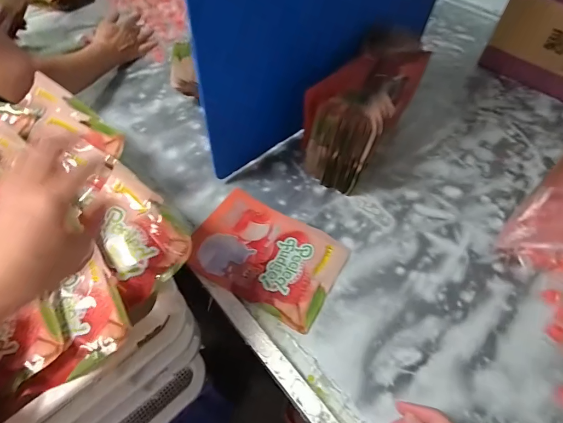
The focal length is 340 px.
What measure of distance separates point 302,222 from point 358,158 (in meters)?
0.14

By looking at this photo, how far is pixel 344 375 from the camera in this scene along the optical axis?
0.43m

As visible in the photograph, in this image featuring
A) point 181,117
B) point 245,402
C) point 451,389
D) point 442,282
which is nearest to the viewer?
point 451,389

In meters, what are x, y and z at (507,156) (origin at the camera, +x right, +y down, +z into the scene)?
(0.434, -0.105, 0.645)

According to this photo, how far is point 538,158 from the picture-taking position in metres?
0.65

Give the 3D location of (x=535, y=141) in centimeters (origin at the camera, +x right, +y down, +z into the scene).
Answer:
(50.9, -14.0, 67.5)

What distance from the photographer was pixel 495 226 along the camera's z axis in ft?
1.82

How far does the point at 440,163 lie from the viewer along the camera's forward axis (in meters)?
0.65

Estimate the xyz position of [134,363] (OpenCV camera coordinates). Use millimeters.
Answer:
(-178, 183, 407)

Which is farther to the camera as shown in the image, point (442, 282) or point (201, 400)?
point (201, 400)

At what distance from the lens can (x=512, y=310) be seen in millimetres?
471

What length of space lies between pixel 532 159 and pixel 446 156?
0.523 ft

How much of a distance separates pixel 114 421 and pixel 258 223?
1.157 feet

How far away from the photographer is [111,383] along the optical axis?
0.40 m

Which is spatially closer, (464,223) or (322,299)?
(322,299)

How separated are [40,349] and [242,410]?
0.72m

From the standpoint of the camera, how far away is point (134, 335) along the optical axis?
0.38m

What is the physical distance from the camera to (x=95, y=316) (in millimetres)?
362

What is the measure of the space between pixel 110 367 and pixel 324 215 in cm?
37.1

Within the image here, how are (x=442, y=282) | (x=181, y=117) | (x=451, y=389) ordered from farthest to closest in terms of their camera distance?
(x=181, y=117), (x=442, y=282), (x=451, y=389)

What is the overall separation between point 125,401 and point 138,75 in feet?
2.33

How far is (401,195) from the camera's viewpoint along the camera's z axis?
1.971 ft

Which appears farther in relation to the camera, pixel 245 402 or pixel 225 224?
pixel 245 402
